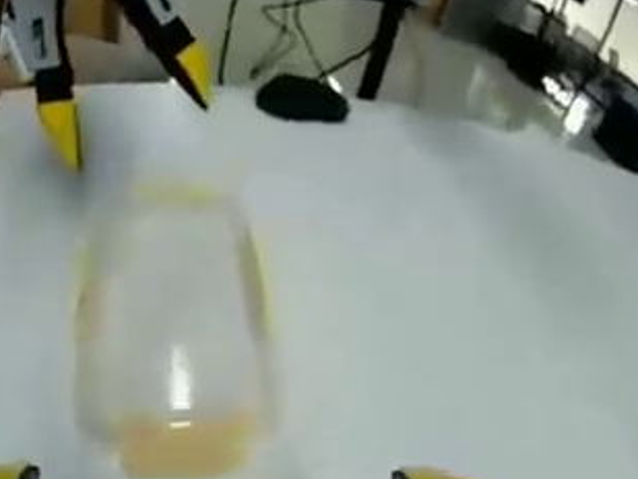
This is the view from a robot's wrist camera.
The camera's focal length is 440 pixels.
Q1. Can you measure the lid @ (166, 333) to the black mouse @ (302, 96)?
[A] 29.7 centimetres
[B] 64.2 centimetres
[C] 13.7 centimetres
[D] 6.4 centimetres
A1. A

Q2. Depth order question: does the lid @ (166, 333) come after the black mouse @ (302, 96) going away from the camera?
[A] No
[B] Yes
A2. A

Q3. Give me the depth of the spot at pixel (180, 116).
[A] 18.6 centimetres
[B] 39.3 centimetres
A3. B

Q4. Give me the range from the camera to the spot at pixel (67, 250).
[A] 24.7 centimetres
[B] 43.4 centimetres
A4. A

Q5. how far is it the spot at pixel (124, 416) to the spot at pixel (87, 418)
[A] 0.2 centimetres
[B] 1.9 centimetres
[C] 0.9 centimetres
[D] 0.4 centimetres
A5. B

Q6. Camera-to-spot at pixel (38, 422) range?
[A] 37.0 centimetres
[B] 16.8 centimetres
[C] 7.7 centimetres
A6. B

